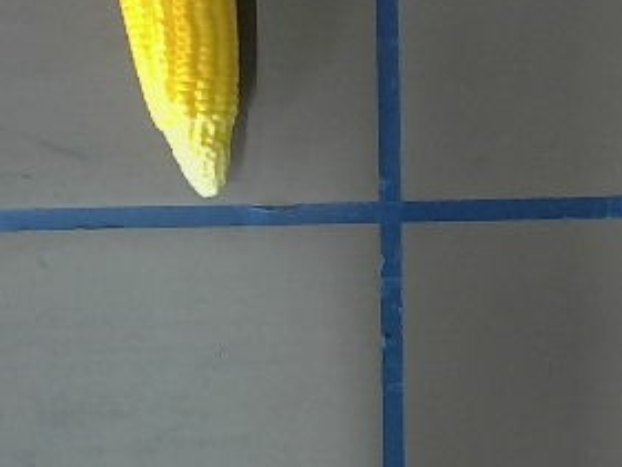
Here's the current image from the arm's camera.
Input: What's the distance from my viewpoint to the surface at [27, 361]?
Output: 18.7 inches
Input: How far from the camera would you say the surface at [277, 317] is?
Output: 18.5 inches
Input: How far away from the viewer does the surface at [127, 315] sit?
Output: 18.5 inches
